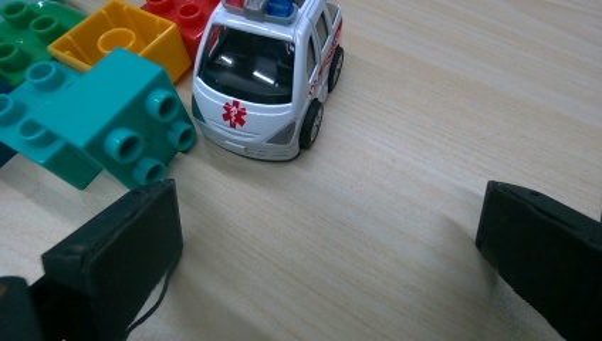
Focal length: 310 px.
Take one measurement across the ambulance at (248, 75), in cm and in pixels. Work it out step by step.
Actual span ~ 5.3 cm
Edges: (195, 69), (336, 85)
Span in pixels = sqrt((336 - 195)**2 + (85 - 69)**2) = 142 px
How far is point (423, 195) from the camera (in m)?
0.104
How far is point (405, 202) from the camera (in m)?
0.103
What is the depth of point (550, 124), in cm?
11.8
